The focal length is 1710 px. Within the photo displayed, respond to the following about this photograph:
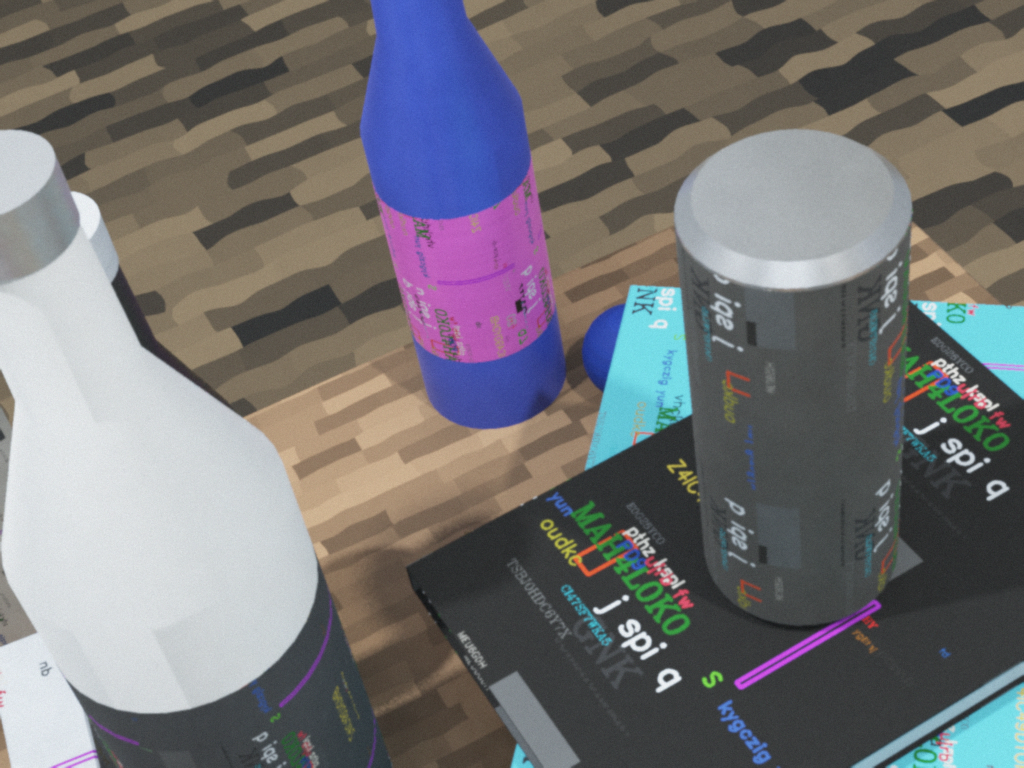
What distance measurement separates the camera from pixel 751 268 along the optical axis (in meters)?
0.370

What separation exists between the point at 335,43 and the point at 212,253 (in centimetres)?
35.4

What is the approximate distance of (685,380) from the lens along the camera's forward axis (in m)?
0.547

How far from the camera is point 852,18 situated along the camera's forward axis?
1850 millimetres

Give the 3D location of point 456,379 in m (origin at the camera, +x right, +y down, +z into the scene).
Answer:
(-0.022, -0.002, 0.682)

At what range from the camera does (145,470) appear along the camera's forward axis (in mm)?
406

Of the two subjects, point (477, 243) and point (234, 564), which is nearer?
point (234, 564)

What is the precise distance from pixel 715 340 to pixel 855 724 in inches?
4.61

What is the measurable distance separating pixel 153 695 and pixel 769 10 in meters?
1.568

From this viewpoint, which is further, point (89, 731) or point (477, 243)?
point (477, 243)

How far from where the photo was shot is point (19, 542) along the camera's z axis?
1.388 ft

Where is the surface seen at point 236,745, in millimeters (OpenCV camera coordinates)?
(-74, 98, 462)

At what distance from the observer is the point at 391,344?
160.4cm

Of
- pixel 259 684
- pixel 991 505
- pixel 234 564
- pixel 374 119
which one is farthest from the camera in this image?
pixel 374 119

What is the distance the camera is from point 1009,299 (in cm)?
153.4

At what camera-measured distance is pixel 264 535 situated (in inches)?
16.97

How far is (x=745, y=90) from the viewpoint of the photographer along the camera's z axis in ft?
5.874

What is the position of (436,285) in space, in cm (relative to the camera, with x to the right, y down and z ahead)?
(-2.8, -3.7, 64.4)

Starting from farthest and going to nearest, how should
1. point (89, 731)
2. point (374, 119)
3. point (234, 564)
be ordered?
point (374, 119)
point (89, 731)
point (234, 564)

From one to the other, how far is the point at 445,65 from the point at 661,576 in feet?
0.670

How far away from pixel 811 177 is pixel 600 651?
151mm

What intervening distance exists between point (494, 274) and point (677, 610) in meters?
0.204

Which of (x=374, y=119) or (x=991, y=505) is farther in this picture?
(x=374, y=119)
